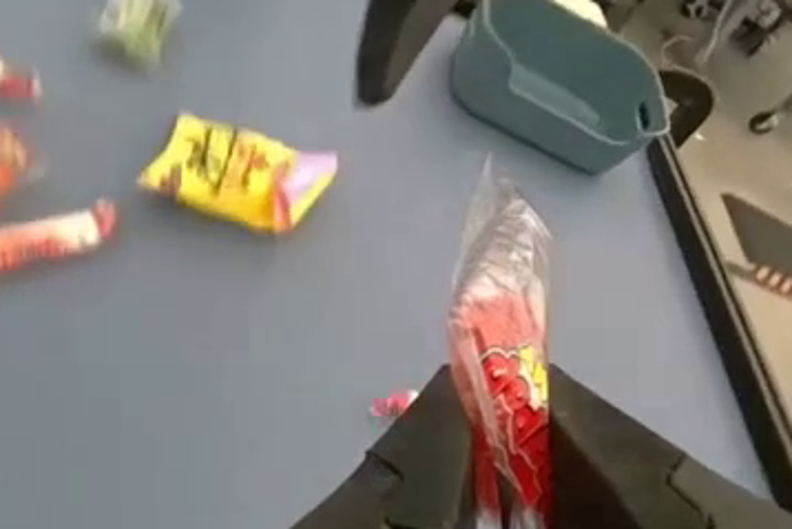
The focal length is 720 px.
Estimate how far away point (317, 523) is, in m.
0.06
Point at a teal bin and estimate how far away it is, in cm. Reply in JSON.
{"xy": [554, 80], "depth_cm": 55.9}
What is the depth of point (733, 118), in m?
3.51
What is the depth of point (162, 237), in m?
0.30
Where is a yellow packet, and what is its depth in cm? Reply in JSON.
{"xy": [226, 169], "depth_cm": 31.9}
